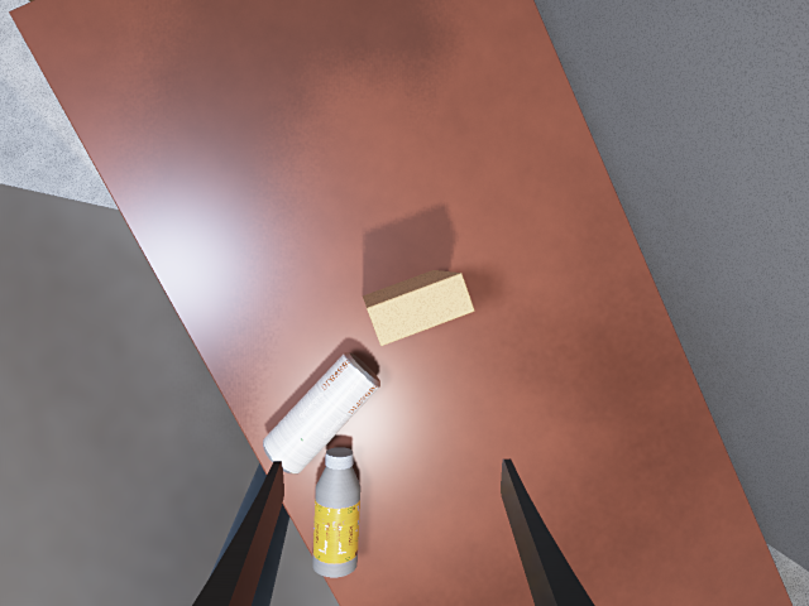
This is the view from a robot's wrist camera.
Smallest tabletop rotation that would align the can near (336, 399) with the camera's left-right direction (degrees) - 47 degrees
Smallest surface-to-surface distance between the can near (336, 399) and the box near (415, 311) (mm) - 38 millimetres
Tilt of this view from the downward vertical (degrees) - 8 degrees
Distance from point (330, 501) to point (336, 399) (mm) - 111 millimetres
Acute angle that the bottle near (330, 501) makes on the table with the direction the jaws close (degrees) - 87 degrees
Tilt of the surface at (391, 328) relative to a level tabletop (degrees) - 0 degrees
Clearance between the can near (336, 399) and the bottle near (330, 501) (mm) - 6 millimetres
